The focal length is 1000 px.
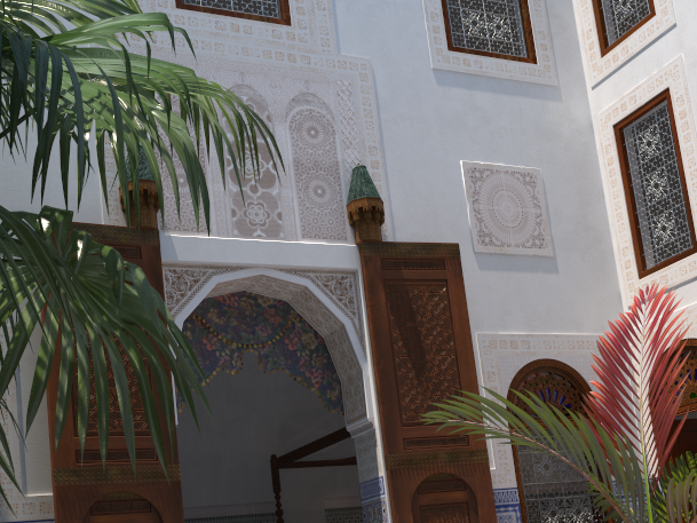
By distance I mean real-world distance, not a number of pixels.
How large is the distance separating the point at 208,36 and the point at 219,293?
1.33 metres

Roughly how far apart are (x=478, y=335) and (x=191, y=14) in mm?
2259

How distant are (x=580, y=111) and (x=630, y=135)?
0.34 m

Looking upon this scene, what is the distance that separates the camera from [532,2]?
656cm

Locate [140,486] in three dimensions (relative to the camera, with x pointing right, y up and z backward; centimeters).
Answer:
(-93, -99, -435)

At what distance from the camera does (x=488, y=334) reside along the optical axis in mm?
5569

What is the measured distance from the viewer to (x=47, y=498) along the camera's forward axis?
4241 millimetres

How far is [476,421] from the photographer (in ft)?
17.1

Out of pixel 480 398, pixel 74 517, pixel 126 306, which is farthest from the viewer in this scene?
pixel 480 398

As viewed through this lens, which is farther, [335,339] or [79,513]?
[335,339]

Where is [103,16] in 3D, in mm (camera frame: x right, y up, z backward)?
(-813, 799, -3487)

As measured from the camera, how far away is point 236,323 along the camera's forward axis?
5224mm

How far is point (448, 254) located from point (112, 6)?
249 cm

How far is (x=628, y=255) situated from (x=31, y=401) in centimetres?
374

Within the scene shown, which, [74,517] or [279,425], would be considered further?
[279,425]

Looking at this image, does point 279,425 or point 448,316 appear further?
point 279,425

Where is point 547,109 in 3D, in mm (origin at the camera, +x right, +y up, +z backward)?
(1206, 904, -6331)

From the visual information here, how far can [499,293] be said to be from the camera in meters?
5.71

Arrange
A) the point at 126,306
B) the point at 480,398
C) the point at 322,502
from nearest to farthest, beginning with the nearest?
the point at 126,306
the point at 480,398
the point at 322,502

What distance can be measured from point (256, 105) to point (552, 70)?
6.70 feet

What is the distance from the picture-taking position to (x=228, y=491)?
7468 mm

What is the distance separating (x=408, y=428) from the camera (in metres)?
5.05

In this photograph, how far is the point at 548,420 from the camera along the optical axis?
15.0ft
